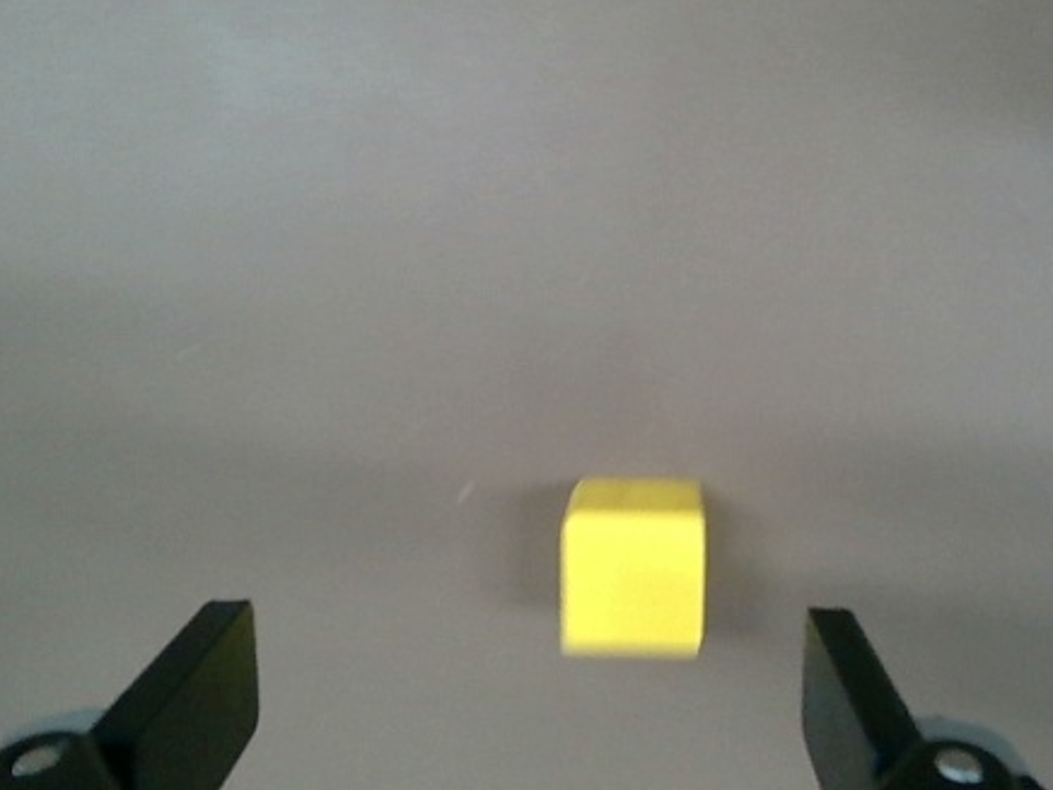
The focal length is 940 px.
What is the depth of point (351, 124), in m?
0.379
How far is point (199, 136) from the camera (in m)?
0.385
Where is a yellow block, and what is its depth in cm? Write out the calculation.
Pixel: (633, 530)
Opposite edges: (561, 567), (704, 567)
Size in the image = 704 − 561 = 143 px
True size ≈ 5.0 cm
Depth = focal length × true size ÷ size in the image = 940 × 5.0 ÷ 143 = 32.9 cm
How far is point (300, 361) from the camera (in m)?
0.387
